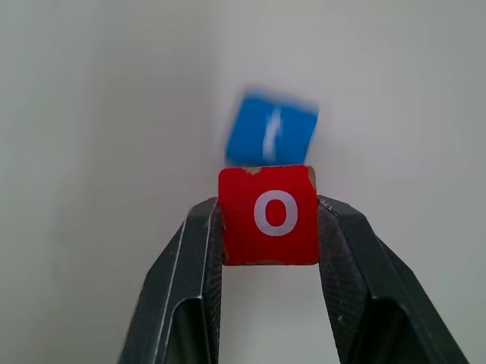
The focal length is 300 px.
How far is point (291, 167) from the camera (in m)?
0.10
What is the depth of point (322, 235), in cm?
9.0
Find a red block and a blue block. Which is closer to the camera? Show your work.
Red block: at (269, 202), depth: about 9.4 cm
Blue block: at (272, 132), depth: about 11.5 cm
Comparison: 9.4 < 11.5
Closer to the camera: red block
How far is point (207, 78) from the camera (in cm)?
12.5
